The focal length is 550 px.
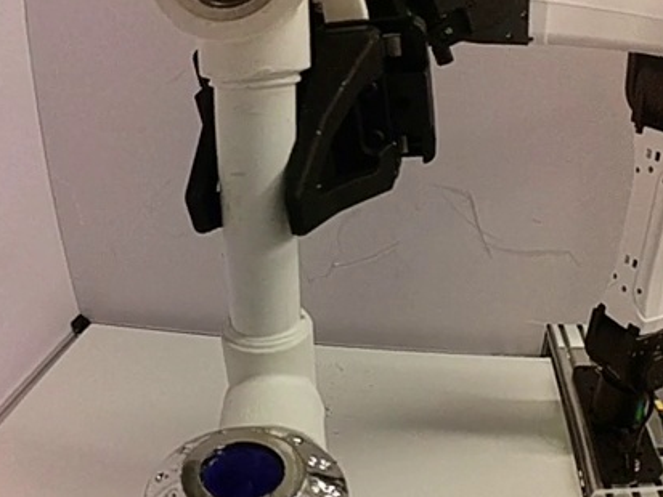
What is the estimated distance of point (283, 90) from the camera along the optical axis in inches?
6.21

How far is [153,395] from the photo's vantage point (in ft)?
2.184

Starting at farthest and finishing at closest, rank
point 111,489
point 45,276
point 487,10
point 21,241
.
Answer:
point 45,276
point 21,241
point 111,489
point 487,10

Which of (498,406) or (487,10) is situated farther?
(498,406)

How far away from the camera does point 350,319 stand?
766mm

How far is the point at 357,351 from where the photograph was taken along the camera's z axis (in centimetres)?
74.1

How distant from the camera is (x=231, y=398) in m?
0.183

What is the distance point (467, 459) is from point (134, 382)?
1.450 ft

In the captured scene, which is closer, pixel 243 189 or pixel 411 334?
pixel 243 189

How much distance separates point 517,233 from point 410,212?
0.143 metres

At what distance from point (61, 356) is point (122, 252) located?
0.607 feet

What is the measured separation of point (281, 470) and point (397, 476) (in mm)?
488

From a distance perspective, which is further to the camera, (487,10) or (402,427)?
(402,427)

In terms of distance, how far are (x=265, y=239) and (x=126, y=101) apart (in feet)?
2.036

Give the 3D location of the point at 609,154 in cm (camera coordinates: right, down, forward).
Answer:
(34.6, -12.1, 61.9)

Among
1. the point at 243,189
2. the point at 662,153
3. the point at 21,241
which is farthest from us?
the point at 21,241

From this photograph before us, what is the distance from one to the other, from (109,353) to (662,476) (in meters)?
0.739

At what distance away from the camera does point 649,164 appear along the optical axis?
421mm

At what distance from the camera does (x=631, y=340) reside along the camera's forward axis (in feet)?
1.514

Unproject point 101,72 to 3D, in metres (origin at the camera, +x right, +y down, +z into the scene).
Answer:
(-0.319, -0.244, 0.690)

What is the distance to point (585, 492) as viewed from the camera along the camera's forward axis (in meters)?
0.479

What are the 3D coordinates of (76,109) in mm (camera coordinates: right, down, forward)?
(-370, -202, 718)

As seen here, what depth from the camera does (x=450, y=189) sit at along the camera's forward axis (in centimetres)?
67.5
